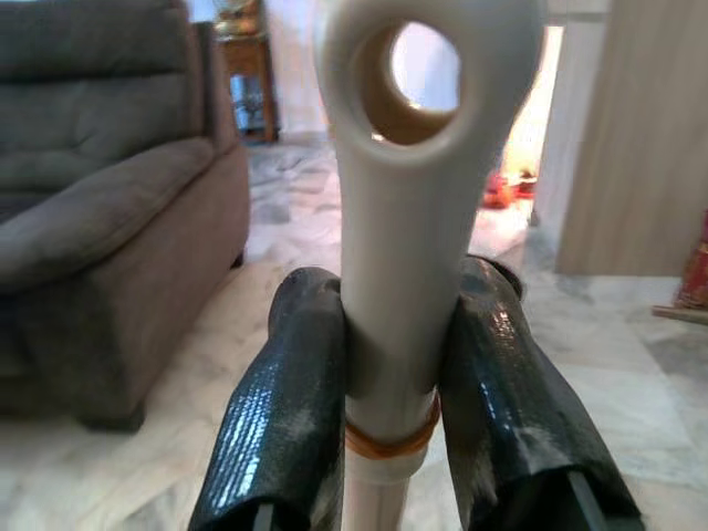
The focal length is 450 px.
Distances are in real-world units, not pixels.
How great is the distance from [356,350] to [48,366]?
107.1cm

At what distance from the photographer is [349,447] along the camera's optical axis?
10.1 cm

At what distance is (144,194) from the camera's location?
972 millimetres

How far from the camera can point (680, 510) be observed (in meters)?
0.861

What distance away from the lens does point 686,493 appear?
0.888m

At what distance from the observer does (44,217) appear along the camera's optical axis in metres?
0.857

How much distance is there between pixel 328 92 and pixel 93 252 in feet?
3.008

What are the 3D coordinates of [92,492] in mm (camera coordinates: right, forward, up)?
(-551, 926, -471)

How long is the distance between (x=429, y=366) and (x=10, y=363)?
111.5 centimetres

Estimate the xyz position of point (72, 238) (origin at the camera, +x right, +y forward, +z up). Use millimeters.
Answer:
(-528, 826, 48)

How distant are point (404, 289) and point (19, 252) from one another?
0.966m

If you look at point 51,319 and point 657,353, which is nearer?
point 51,319

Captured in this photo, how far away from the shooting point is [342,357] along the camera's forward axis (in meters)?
0.073

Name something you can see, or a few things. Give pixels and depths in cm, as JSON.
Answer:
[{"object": "broom handle", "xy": [413, 177], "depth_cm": 6.0}]

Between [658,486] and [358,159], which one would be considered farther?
[658,486]

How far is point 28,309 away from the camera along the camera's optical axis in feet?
2.830

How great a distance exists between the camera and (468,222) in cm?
7.2

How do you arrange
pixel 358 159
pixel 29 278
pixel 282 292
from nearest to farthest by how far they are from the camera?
pixel 358 159 < pixel 282 292 < pixel 29 278
